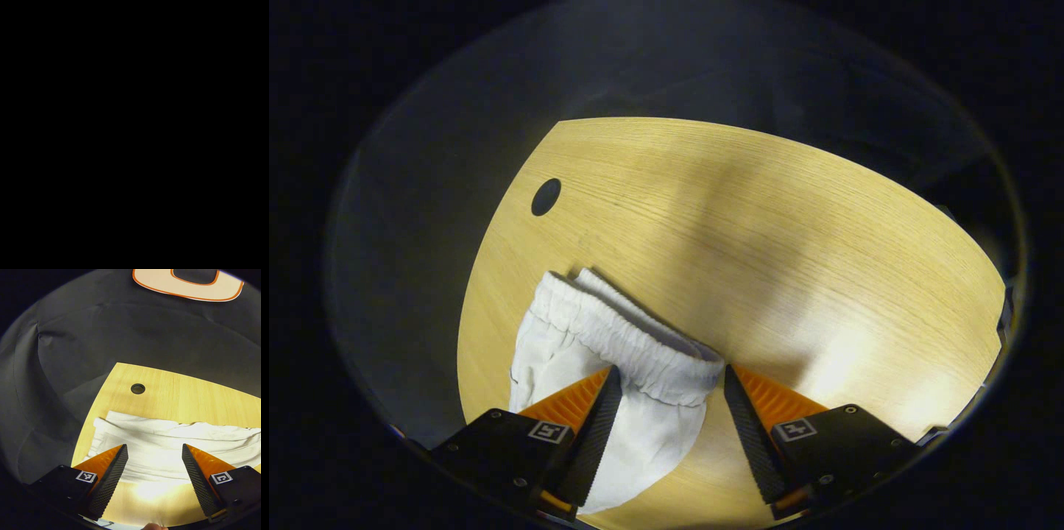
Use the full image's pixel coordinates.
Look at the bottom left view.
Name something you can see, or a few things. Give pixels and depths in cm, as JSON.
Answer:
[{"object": "wooden table", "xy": [185, 396], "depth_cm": 42.5}]

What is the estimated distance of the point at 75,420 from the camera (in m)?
0.711

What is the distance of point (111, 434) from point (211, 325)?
486 mm

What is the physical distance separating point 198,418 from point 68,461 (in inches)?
40.97

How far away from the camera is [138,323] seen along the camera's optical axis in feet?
0.976

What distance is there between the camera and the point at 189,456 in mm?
100

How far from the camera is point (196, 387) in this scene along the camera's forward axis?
45.6 cm

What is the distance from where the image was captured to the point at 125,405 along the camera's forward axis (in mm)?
407

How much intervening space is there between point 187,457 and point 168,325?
37.9cm

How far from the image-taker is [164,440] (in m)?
0.317

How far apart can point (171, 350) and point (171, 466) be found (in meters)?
0.444

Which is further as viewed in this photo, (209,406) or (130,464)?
(209,406)

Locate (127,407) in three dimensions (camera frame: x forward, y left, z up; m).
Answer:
(0.401, 0.011, -0.030)

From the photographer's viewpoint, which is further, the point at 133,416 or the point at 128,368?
the point at 128,368

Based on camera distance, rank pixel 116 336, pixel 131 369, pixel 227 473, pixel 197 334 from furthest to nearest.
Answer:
pixel 131 369 > pixel 116 336 > pixel 197 334 > pixel 227 473

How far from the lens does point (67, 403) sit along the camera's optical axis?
568 mm

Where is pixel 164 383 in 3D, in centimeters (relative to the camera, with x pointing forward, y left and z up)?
(46.8, -13.9, 7.8)

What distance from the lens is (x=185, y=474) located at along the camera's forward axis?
0.800 feet
